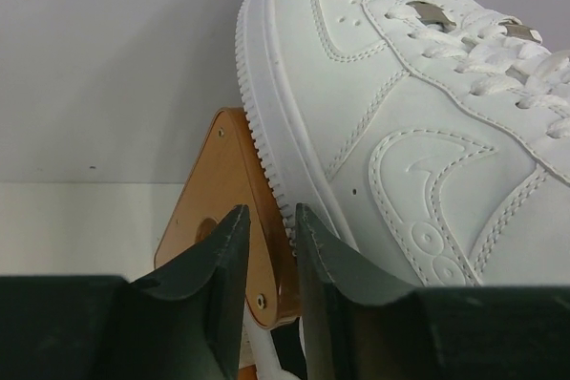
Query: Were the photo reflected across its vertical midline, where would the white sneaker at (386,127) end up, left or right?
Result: left
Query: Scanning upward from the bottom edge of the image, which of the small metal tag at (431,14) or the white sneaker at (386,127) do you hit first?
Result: the white sneaker
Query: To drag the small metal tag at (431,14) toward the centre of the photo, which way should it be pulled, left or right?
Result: left
